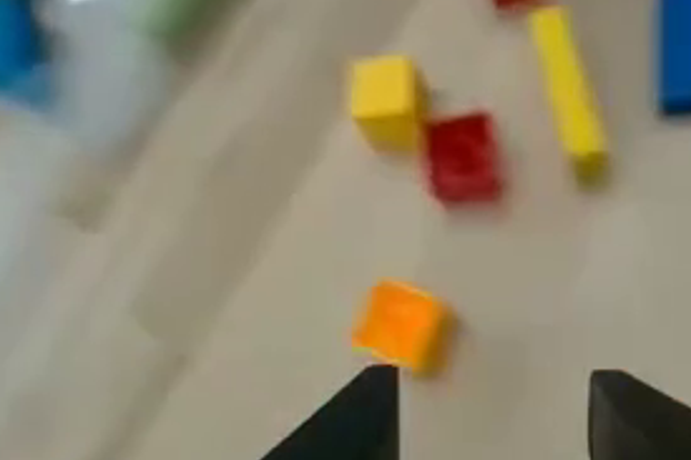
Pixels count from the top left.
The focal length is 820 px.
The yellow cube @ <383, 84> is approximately 3cm in width.
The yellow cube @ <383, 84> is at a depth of 37cm.
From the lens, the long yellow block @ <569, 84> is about 35cm away.
